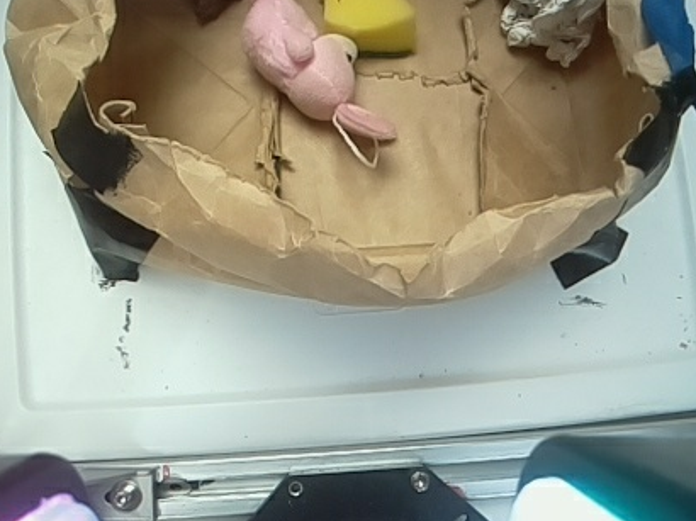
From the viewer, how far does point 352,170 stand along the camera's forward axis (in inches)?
11.42

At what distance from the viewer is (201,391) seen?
280 mm

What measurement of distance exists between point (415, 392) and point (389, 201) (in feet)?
0.32

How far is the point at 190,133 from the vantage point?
0.945 feet

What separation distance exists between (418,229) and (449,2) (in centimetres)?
12.6

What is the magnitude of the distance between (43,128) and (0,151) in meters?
0.14

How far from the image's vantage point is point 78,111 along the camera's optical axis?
16.8 centimetres

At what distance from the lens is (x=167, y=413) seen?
277mm

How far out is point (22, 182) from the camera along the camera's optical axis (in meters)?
0.29

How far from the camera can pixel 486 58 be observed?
0.30 metres

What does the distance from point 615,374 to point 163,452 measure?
9.26 inches

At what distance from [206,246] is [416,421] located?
0.16 m

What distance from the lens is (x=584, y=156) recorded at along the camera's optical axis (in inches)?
11.77

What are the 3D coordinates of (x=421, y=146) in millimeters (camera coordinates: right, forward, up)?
(38, 294, 58)

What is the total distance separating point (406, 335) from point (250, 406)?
0.288ft

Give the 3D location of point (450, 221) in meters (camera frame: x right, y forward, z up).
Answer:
(0.052, 0.290, 0.020)

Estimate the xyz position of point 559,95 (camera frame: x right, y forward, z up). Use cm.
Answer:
(11.1, 30.6, 8.6)

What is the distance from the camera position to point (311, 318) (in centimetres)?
28.8
